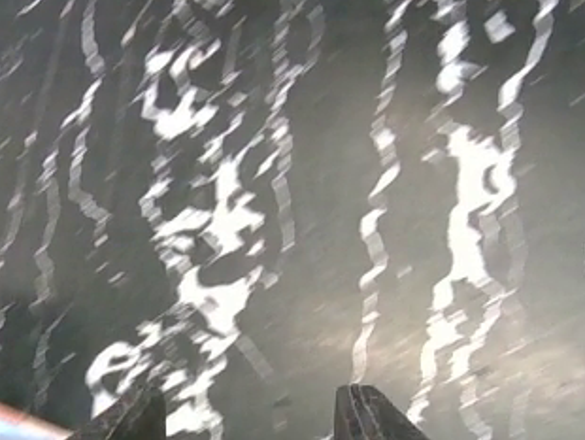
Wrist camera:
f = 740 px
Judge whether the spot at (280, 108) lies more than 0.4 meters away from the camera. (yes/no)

no

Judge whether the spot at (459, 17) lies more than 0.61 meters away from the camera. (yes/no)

no

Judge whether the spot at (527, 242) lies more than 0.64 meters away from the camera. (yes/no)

no

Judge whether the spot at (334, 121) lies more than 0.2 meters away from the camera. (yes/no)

yes

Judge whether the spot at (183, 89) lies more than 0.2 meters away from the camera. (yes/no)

yes

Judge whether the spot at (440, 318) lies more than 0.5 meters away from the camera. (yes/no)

no

